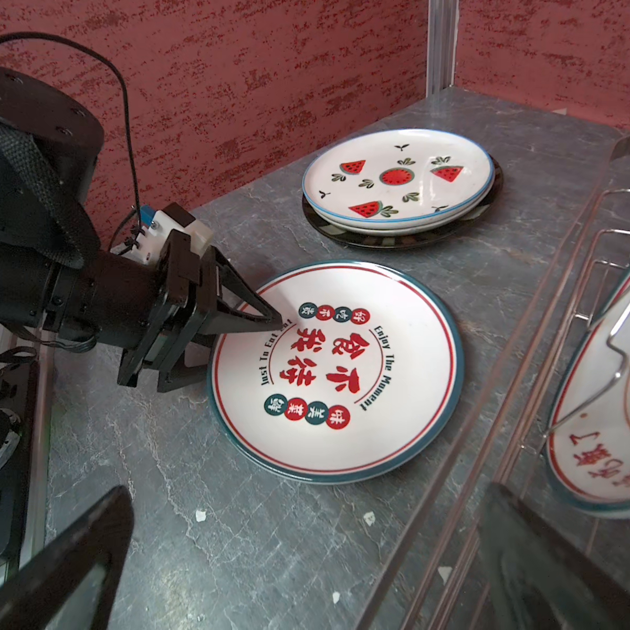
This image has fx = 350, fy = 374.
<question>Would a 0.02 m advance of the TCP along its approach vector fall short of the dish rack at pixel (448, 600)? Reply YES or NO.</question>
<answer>YES</answer>
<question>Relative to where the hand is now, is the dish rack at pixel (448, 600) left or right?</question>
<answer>right</answer>
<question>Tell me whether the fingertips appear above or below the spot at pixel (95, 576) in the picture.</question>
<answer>above</answer>
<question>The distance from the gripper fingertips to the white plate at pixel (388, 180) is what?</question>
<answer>15.3 in</answer>
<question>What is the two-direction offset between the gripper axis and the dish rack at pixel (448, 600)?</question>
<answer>right: 3.2 in, down: 5.1 in</answer>
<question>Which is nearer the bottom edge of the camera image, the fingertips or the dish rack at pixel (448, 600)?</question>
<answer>the dish rack at pixel (448, 600)</answer>
